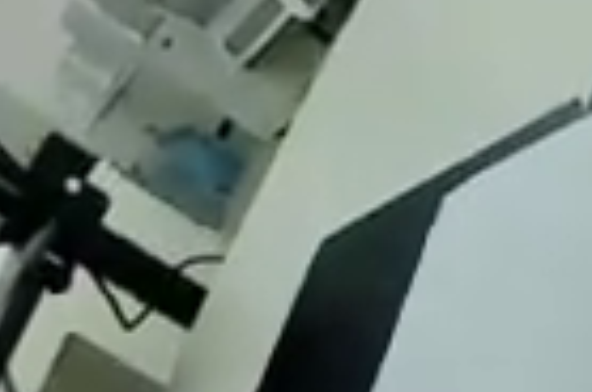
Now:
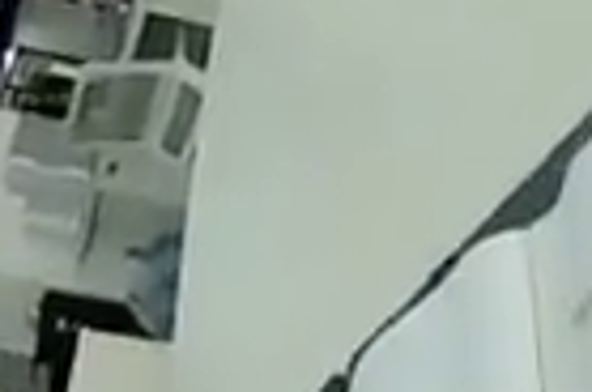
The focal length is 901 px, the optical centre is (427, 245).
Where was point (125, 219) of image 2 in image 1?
[153, 98]
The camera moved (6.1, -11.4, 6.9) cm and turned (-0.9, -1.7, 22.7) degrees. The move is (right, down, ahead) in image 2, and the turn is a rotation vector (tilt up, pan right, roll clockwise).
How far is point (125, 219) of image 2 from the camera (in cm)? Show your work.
Match in image 1: (153, 98)
Lens distortion: too large to triangulate
Depth ≈ 379.2 cm
